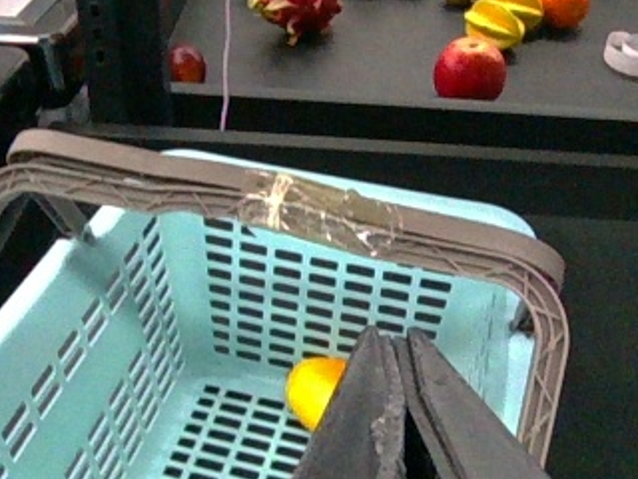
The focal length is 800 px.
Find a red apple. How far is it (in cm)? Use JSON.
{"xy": [469, 70], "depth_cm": 104.0}
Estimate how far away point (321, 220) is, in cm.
34.0
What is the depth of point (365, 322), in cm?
60.6
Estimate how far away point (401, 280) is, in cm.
58.2
